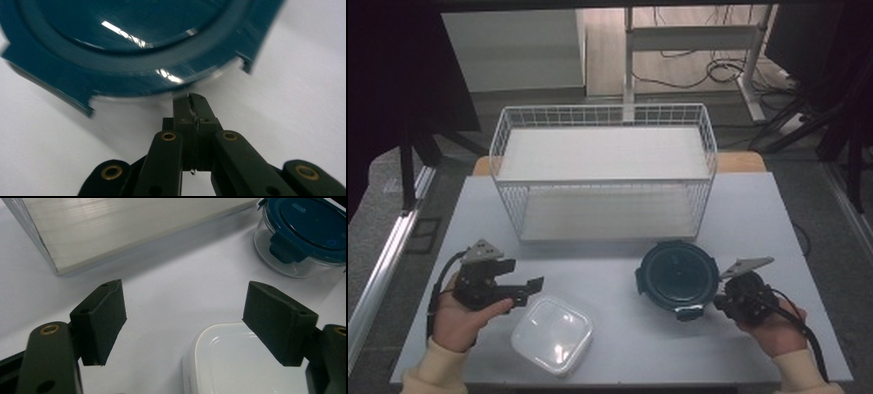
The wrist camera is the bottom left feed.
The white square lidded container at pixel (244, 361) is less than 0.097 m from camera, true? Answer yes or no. no
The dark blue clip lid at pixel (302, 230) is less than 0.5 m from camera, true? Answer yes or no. yes
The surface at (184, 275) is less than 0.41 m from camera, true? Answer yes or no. yes
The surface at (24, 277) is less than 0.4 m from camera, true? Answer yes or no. yes
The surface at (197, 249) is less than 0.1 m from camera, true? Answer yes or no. no
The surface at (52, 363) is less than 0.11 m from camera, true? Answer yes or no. yes
